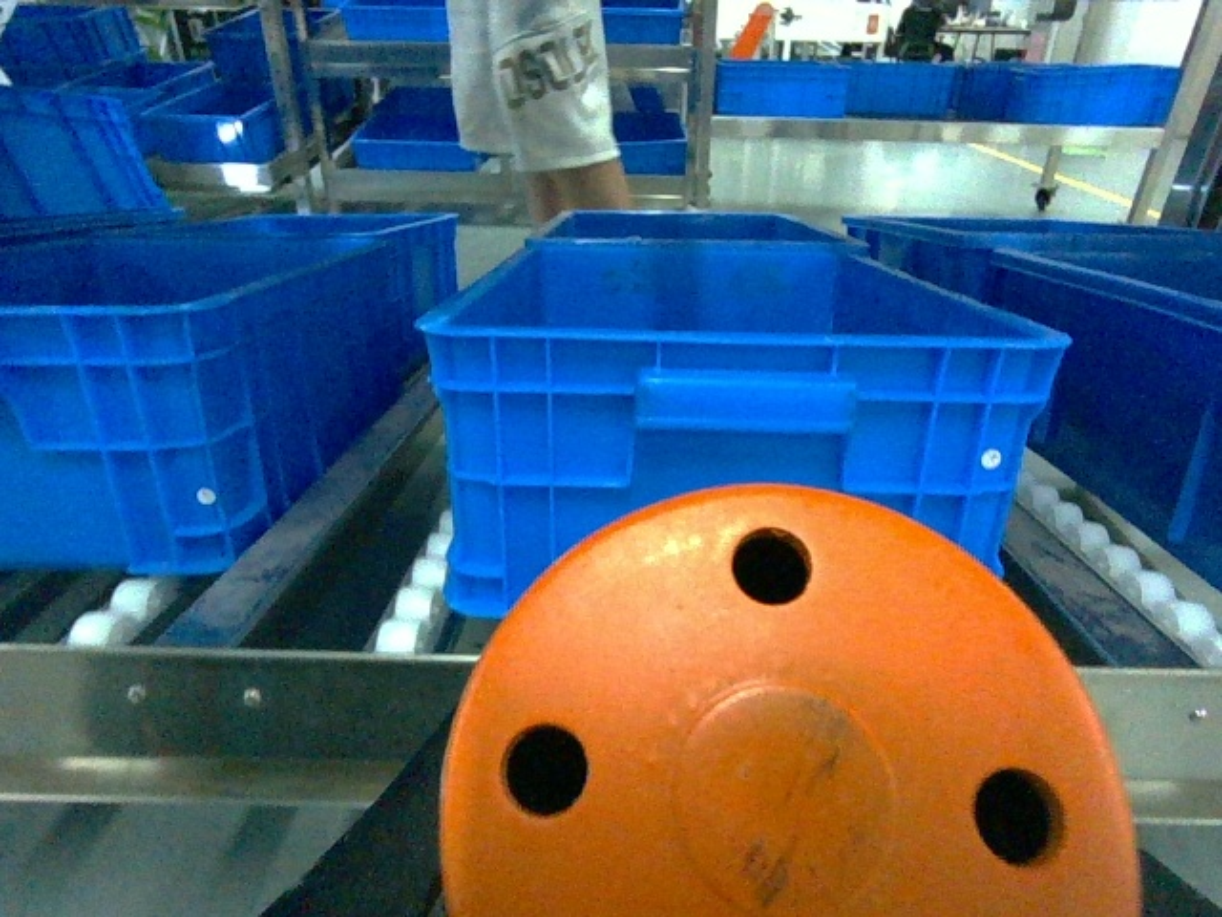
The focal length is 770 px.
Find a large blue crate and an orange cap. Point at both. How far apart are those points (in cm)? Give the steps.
Large blue crate: pixel (613, 377), depth ≈ 37.2 cm
Orange cap: pixel (766, 702), depth ≈ 6.9 cm
Gap in the image plane ≈ 7.0 cm
Depth gap = 37.2 − 6.9 = 30.3 cm
Straight-line distance = √(gap in the image plane² + depth gap²) = √(7.0² + 30.3²) = 31.1 cm
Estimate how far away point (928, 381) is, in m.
0.372
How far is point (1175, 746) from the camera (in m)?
0.386
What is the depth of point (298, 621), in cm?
44.8
